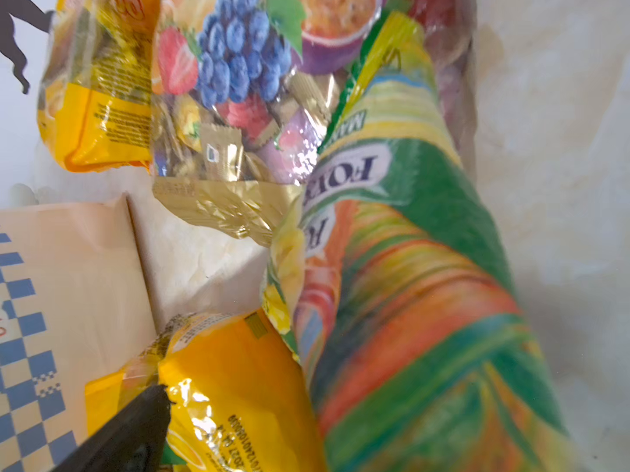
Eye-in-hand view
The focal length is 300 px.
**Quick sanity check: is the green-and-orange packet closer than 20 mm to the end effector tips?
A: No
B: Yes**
A

